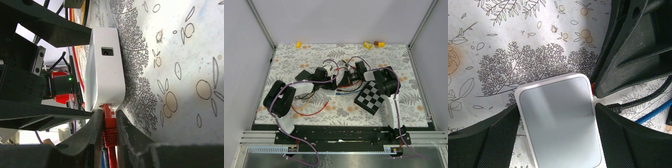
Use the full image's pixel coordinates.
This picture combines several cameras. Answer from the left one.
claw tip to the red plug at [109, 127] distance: 2 cm
